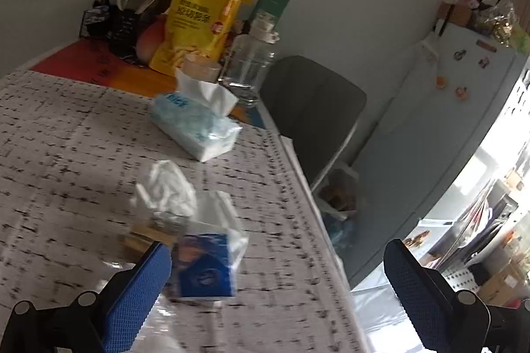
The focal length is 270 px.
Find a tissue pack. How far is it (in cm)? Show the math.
Location: (204, 133)
Edge pixels: (181, 146), (202, 104)
Apparent size = √((202 − 181)² + (146 − 104)²) = 47 px
True size ≈ 7.7 cm
Distance = focal length × true size / apparent size = 270 × 7.7 / 47 = 44.2 cm
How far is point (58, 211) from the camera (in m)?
0.225
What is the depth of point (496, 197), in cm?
131.8
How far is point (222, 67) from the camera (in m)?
0.661
